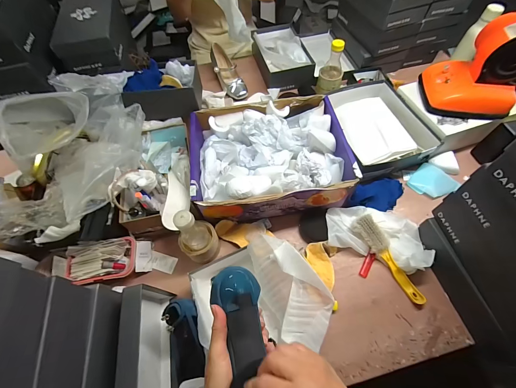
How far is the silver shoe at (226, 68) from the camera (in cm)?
95.9
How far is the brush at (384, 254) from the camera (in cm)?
60.5
